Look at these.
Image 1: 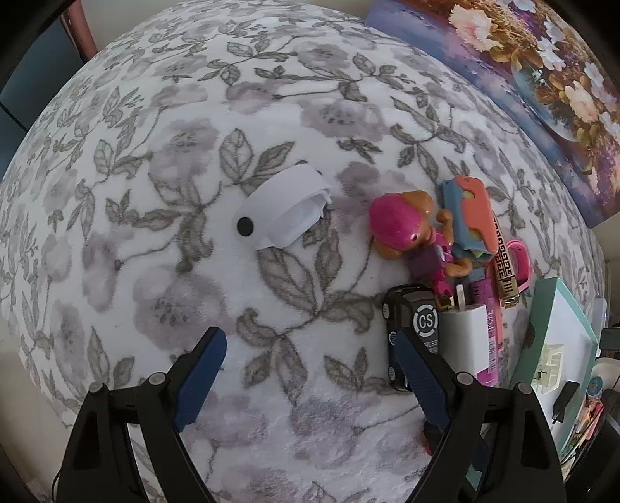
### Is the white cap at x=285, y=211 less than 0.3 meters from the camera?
yes

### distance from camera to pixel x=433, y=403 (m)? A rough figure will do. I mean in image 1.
about 0.07 meters

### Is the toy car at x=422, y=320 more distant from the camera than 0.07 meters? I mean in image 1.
yes

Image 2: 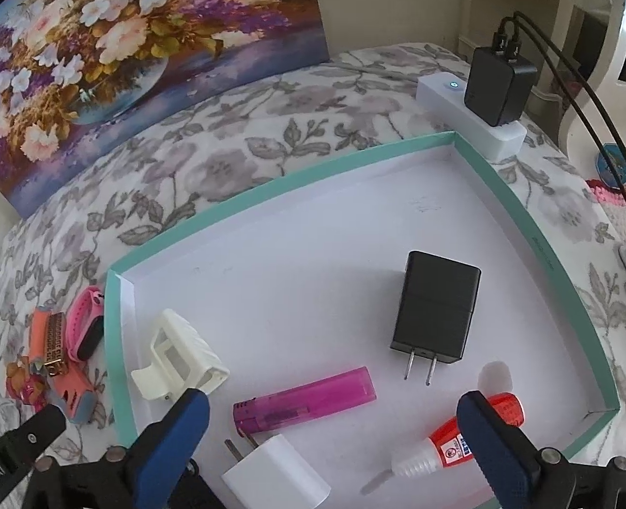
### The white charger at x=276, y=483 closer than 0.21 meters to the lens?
yes

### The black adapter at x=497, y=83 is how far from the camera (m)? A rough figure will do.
about 0.17 meters

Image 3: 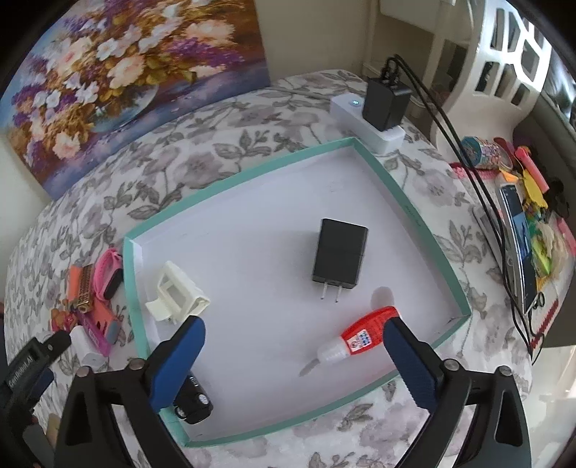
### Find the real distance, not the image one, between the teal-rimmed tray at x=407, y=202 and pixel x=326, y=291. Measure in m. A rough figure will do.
about 0.12 meters

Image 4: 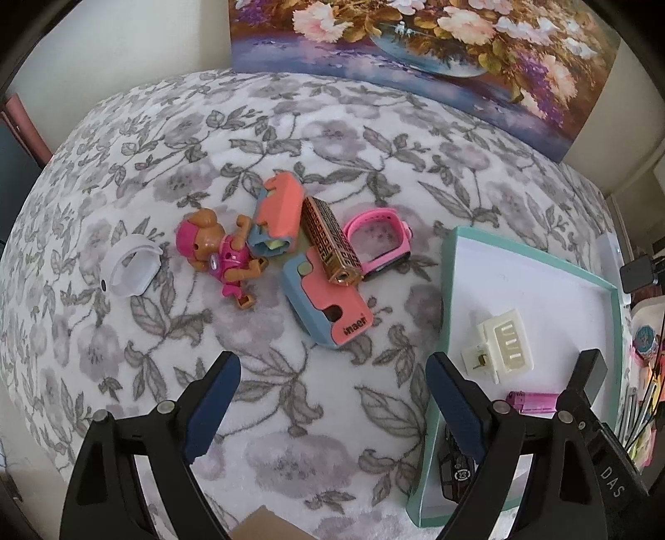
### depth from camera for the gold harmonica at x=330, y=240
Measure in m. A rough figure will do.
about 0.16 meters

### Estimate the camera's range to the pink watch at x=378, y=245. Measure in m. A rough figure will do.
about 0.20 meters

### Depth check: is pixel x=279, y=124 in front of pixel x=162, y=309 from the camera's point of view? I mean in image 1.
no

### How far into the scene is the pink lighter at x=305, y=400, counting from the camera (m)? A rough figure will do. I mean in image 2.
about 0.14 meters

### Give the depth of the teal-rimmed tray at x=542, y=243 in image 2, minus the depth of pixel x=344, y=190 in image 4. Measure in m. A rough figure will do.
-0.07 meters

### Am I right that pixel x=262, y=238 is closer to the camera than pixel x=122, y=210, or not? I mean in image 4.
yes

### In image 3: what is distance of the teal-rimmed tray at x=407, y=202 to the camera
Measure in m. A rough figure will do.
about 0.20 meters

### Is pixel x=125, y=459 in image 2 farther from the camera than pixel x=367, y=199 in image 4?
no

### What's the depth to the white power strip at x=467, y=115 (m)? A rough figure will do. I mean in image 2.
about 0.22 meters

